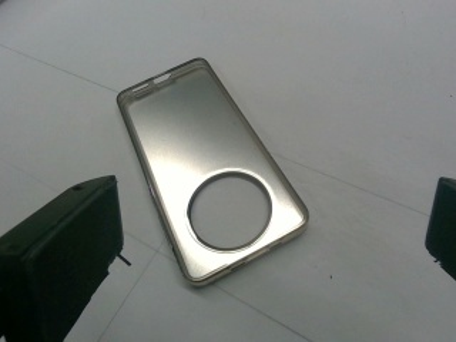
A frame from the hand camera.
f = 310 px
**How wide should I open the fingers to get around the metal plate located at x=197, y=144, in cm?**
Around 8.2 centimeters, I'd say.

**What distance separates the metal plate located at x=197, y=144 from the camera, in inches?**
Roughly 8.9 inches from the viewpoint.

